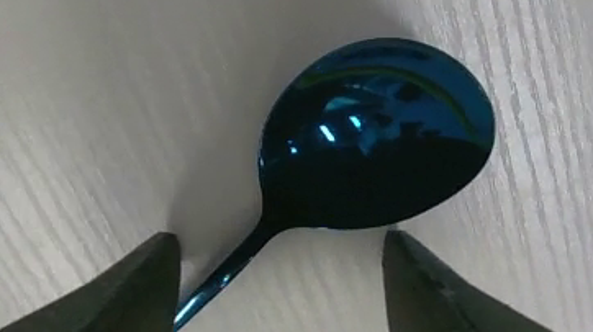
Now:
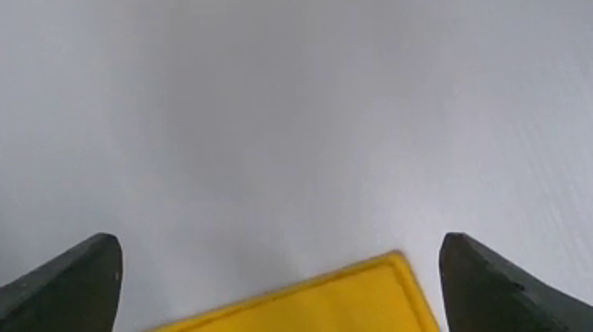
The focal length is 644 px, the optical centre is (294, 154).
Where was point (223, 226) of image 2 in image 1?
[264, 326]
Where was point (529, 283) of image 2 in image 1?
on the gripper
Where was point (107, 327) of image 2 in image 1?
on the gripper
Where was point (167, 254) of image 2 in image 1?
out of view
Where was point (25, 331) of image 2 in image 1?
on the gripper
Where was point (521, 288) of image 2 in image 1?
on the gripper
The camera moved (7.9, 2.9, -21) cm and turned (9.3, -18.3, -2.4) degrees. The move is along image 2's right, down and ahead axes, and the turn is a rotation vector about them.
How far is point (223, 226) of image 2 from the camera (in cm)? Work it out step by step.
Match in image 1: (264, 326)
Lens distortion: small
Corrected for the turn = (264, 326) rotated by (-9.3, 18.3, 2.4) degrees = (469, 457)
Shift in x = 469 − 223 = 246 px
Pixels from centre = 469 − 294 = 175 px
Depth = (focal length × move right − pixels from centre × move ahead) / shift = (644 × 7.9 − 175 × (-21)) / 246 = (5087.6 − (-3675)) / 246 = 8762.6 / 246 = 35.6 cm
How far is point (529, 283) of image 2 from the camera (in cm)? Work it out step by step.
Match in image 1: it moves with the camera, so can't triangulate
Depth by eye ≈ 11.1 cm
